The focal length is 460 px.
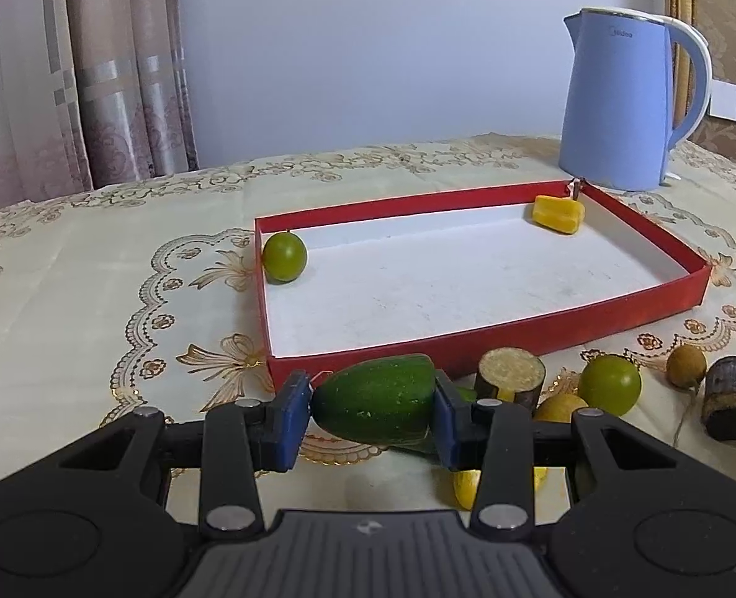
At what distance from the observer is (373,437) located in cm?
13.6

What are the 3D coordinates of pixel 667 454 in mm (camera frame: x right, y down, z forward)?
(56, 30, 71)

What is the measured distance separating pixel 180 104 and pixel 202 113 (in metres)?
0.073

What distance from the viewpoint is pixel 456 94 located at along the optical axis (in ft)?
3.720

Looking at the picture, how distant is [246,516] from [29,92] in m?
0.896

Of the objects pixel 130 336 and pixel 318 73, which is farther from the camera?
pixel 318 73

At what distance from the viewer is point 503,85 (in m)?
1.102

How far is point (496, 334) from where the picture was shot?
0.238 metres

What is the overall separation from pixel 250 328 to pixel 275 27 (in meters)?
1.094

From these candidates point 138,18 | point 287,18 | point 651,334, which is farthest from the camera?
point 287,18

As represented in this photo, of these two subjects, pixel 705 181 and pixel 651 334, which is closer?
pixel 651 334

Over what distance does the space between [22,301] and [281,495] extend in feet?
1.026

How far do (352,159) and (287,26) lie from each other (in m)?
0.748

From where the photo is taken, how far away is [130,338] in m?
0.291

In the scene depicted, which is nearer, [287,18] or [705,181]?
[705,181]

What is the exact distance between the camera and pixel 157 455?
8.3 cm

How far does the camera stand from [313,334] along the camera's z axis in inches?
11.44

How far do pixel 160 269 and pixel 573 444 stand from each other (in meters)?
0.364

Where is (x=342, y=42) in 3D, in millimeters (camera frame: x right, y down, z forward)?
(-69, -674, 1091)

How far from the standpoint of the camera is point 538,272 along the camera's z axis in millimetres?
344

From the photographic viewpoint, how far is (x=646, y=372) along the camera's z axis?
0.812ft

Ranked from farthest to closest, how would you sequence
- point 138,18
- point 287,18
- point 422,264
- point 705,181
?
point 287,18, point 138,18, point 705,181, point 422,264

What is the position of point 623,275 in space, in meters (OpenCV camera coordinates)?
(0.205, -0.017, 0.334)
